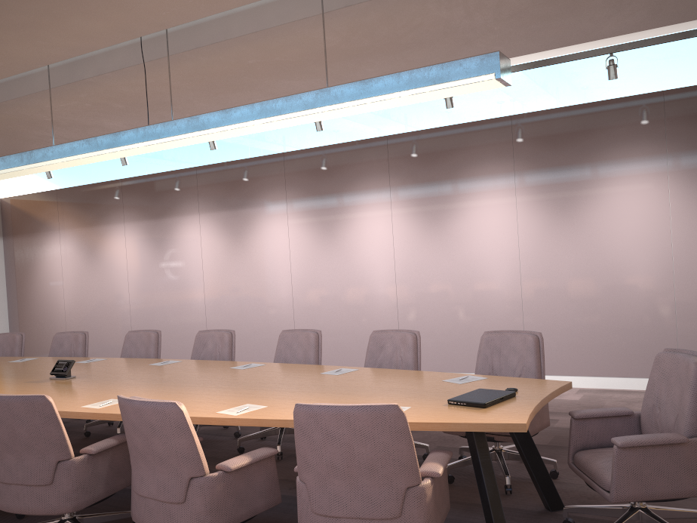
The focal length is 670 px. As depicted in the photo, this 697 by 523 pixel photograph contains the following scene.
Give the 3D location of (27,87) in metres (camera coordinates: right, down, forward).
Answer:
(-2.71, -1.47, 5.71)

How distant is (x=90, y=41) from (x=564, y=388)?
375 cm

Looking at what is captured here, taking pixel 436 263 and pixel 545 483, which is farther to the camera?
pixel 436 263

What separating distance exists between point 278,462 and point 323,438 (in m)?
2.64

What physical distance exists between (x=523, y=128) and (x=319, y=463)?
18.3 feet

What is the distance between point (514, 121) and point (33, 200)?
8.44 m

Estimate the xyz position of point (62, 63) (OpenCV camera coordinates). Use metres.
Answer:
(-2.31, -1.61, 5.48)

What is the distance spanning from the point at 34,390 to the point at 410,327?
14.9ft

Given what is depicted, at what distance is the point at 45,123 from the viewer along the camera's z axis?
6.78 m

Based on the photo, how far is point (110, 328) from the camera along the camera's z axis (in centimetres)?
1081

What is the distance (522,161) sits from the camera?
7433 mm

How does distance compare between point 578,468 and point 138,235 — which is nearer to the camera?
point 578,468

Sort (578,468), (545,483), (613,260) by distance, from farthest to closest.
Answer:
(613,260), (545,483), (578,468)

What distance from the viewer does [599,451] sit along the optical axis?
3.49 m

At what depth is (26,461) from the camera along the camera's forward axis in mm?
3453

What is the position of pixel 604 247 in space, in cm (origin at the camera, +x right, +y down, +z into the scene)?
(270, -14, 703)

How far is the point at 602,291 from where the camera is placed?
7.05 metres

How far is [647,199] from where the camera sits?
22.3 feet

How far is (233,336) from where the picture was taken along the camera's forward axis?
20.4ft

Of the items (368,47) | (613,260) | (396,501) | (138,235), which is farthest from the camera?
(138,235)

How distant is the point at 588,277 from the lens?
7115mm

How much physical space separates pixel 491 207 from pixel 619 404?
2552 millimetres

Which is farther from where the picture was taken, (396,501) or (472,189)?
(472,189)
